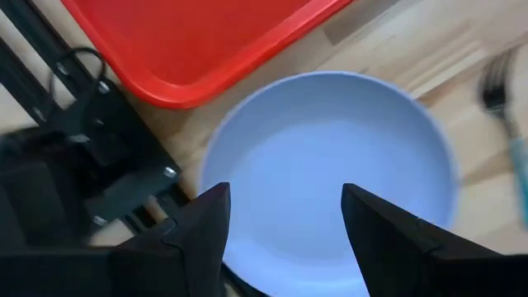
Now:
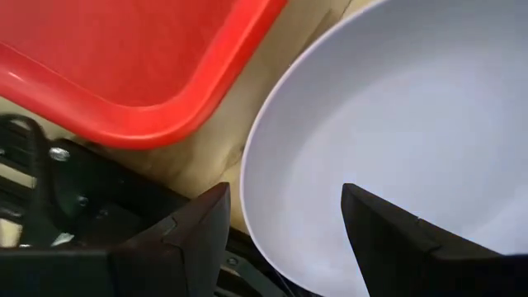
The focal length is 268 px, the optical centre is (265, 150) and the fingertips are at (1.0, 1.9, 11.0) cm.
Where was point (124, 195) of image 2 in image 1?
[128, 132]
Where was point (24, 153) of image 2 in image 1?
[85, 81]
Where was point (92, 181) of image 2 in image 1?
[113, 114]
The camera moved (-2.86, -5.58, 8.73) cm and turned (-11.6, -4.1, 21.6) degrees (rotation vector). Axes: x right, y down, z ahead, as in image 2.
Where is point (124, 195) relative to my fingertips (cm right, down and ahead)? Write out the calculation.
Same point in image 1: (128, 132)
Lens distortion: small
With the camera's turn undone = (128, 132) rotated by (11.6, 4.1, -21.6) degrees = (142, 127)
Shift in y = 127 - 195 = -68 px
Pixels from centre = 127 - 150 = -23 px
Depth = (focal length * move down - pixels from centre * move ahead) / shift = (268 * (-5.58) - (-23) * 8.73) / (-68) = (-1495.44 - (-200.79)) / (-68) = -1294.65 / (-68) = 19.0 cm
Right of the camera = (x - centre x) * depth / focal length = (124 - 265) * 19.0 / 268 = -10.0 cm
Down from the camera = (y - centre y) * depth / focal length = (195 - 150) * 19.0 / 268 = 3.2 cm
Offset = (right, down, depth) - fingertips = (-10.0, 3.2, 19.0) - (1.0, 1.9, 11.0) = (-11.0, 1.3, 8.0) cm
Between the fingers? no
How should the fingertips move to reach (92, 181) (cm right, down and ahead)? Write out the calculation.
Same point in image 1: (113, 114)
Lens distortion: small
With the camera's turn undone = (113, 114) rotated by (11.6, 4.1, -21.6) degrees = (121, 116)
Shift in y = 116 - 181 = -65 px
Pixels from centre = 116 - 150 = -34 px
Depth = (focal length * move down - pixels from centre * move ahead) / shift = (268 * (-5.58) - (-34) * 8.73) / (-65) = (-1495.44 - (-296.82)) / (-65) = -1198.62 / (-65) = 18.4 cm
Right of the camera: about -12.0 cm
Down from the camera: about 2.1 cm
Offset = (right, down, depth) - fingertips = (-12.0, 2.1, 18.4) - (1.0, 1.9, 11.0) = (-13.0, 0.2, 7.4) cm
Between the fingers? no
